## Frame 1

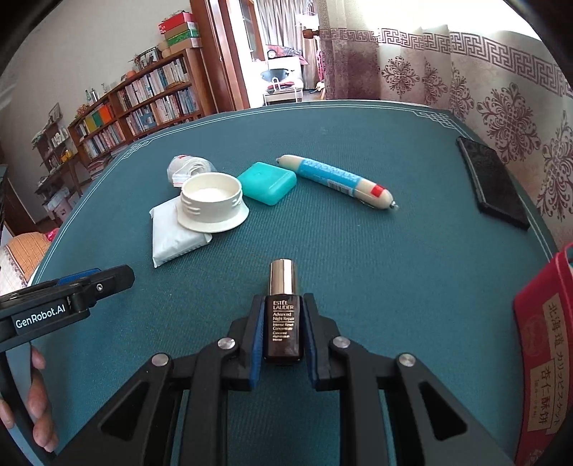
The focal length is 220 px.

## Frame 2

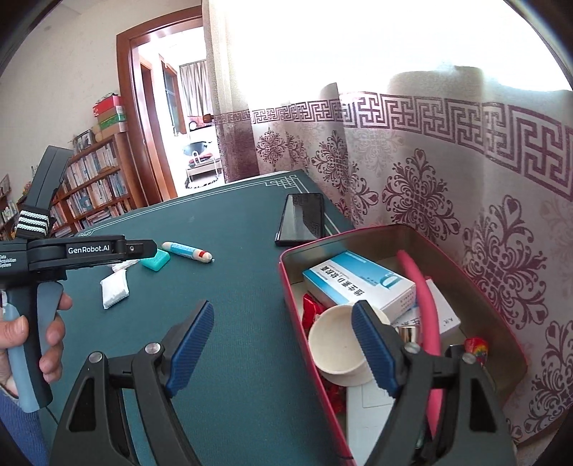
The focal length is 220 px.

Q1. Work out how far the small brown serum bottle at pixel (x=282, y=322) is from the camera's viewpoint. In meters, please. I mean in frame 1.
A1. 0.10 m.

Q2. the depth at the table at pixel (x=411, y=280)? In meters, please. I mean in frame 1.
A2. 0.13 m.

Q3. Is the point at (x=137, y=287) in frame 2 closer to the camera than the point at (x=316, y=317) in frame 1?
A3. No.

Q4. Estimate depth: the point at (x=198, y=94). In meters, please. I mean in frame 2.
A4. 3.85 m.

